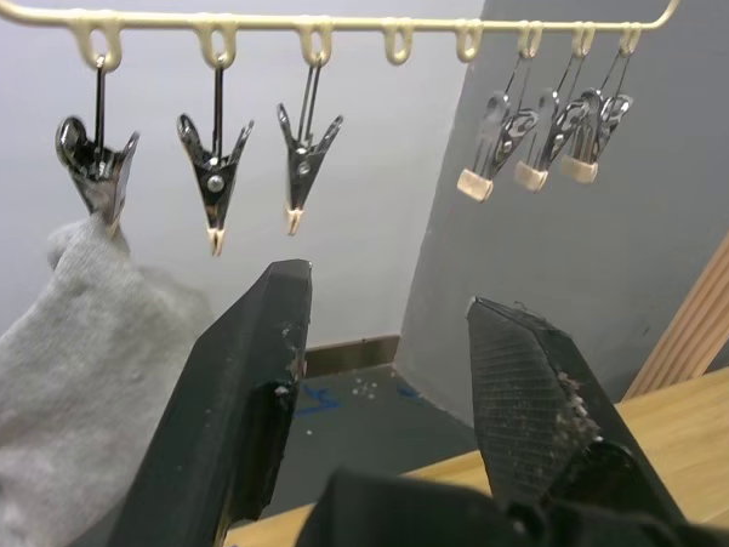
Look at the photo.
[request] Compute the norm of the vector from the spot at pixel (79, 362) to the spot at pixel (668, 398). [mm] Leave out the unit.
[reply] 454
[request] Who's farther from the camera here, the spot at pixel (668, 398) or the spot at pixel (594, 440)?
[reply] spot at pixel (668, 398)
[request] Is the spot at pixel (79, 362) in front of the spot at pixel (124, 541), as seen from the camera?
[reply] no
[request] Calculate the distance from the spot at pixel (594, 440) to the spot at pixel (332, 485). [mm] Leave out the unit.
[reply] 37
